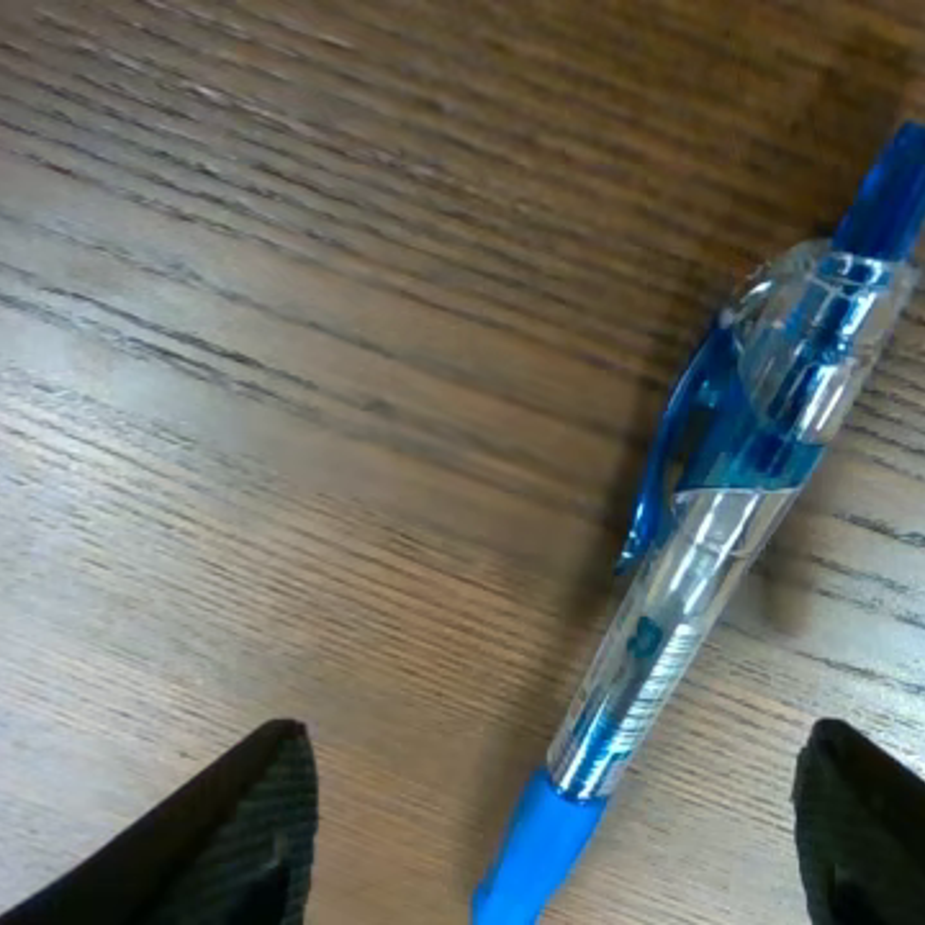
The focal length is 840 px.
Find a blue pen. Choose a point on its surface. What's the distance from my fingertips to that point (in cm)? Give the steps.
Where the fingertips would meet: at (559, 759), depth ≈ 9.5 cm
Blue pen: at (774, 376), depth ≈ 7.8 cm
Forward = object depth - fingertip depth = 7.8 - 9.5 = -1.7 cm
Right of the fingertips ≈ 2.0 cm
Down from the fingertips ≈ -4.2 cm
Total distance = √(forward² + right² + down²) = √((-1.7)² + 2.0² + (-4.2)²) = 5.0 cm
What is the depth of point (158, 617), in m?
0.127
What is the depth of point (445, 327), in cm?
9.3
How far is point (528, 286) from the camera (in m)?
0.088
